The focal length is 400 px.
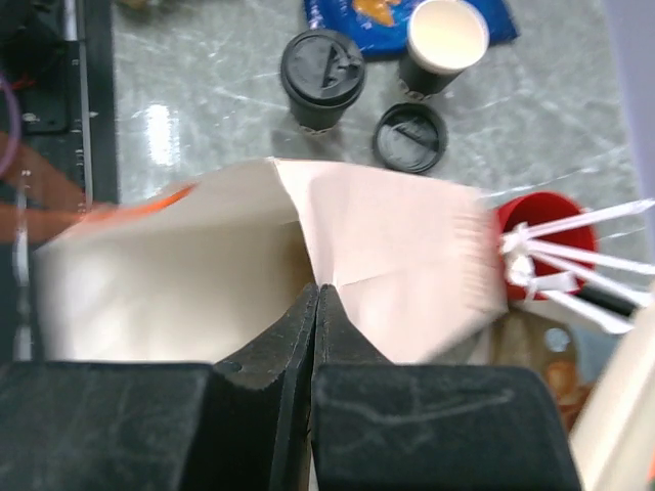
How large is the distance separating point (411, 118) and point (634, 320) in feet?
1.115

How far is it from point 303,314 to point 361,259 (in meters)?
0.083

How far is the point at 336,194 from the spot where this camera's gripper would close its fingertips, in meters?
0.049

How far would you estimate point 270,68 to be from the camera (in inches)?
20.52

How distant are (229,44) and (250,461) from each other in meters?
0.562

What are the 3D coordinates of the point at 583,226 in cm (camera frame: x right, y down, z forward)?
(24.7, -1.7, 39.6)

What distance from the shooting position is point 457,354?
509 mm

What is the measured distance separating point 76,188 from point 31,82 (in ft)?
0.454

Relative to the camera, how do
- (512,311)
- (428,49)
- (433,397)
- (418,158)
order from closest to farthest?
(433,397) < (428,49) < (512,311) < (418,158)

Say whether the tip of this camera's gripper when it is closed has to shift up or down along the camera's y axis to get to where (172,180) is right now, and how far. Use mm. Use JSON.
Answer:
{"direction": "up", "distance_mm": 94}

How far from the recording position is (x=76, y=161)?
47.1 centimetres

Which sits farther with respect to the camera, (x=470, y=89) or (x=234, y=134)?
(x=470, y=89)

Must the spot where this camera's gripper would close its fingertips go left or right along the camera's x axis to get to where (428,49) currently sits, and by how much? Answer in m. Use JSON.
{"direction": "right", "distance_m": 0.107}

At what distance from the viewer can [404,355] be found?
216 millimetres

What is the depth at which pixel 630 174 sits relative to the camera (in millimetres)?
582

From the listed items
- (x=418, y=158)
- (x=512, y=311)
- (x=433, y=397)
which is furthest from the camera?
(x=418, y=158)

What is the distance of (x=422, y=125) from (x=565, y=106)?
23.0 cm

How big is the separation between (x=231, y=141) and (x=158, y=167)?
0.307 ft

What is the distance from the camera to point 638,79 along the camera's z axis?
0.579 m

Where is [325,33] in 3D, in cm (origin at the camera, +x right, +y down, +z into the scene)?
(-1.0, -21.6, 41.1)

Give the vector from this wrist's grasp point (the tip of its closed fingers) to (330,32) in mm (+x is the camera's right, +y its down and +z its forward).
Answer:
(0, -236, 262)

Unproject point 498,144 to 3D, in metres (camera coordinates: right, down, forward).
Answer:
(0.227, -0.137, 0.556)

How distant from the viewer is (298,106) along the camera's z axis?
426 mm

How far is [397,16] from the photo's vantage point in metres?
0.537

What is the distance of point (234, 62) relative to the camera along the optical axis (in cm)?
51.5

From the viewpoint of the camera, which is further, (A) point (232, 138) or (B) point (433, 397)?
(A) point (232, 138)

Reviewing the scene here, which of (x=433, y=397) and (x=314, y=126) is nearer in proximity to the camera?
(x=433, y=397)
